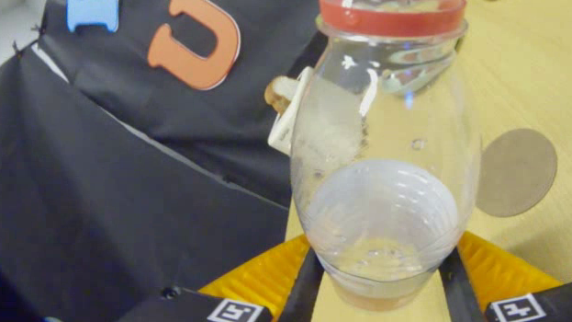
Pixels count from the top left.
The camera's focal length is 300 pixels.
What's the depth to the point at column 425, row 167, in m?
0.07
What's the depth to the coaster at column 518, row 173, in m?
0.21
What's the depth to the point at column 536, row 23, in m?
0.23
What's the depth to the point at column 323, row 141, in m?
0.08
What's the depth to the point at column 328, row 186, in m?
0.09
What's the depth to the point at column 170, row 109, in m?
0.94
